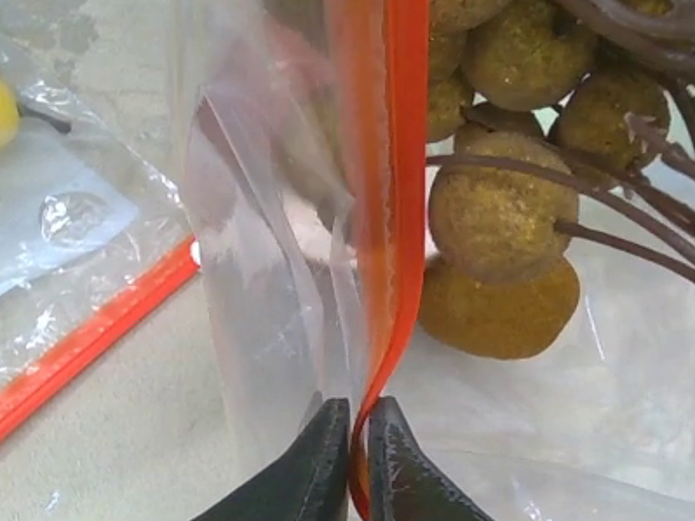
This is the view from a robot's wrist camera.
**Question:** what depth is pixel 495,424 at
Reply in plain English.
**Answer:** Looks like 32.4 cm.

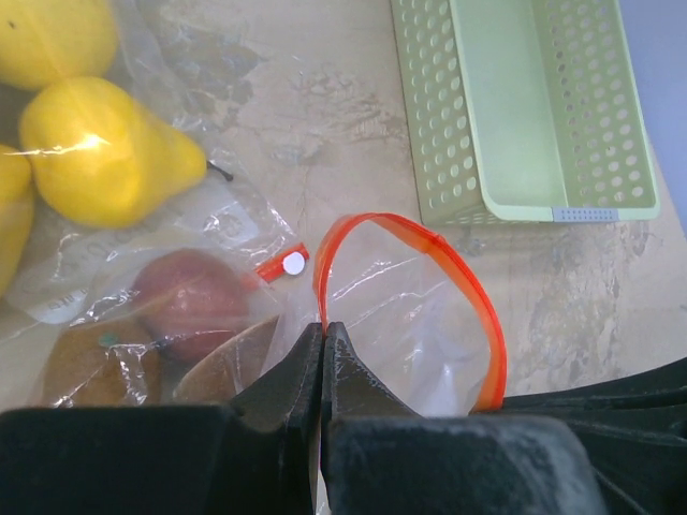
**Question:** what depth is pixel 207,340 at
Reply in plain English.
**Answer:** Looks like 21.7 cm.

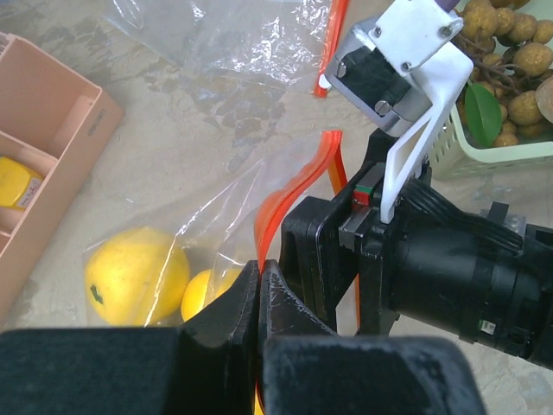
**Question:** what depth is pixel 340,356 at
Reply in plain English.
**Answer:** Looks like 3.1 cm.

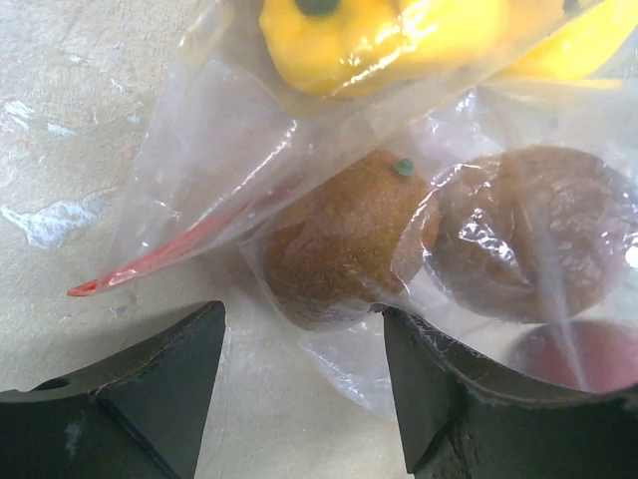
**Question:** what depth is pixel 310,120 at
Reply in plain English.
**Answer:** Looks like 15.1 cm.

